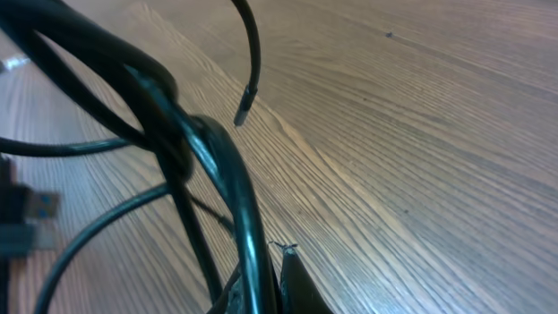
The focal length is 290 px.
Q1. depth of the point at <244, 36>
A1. The point at <244, 36> sits about 52.6 cm away.

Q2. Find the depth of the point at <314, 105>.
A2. Somewhere near 37.3 cm.

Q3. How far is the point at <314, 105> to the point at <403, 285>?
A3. Just about 22.7 cm.

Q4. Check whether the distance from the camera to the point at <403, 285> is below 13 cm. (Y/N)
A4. N.

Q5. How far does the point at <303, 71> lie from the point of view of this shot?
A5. The camera is 42.0 cm from the point at <303, 71>.

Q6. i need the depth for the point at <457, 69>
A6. I'd say 34.8 cm.

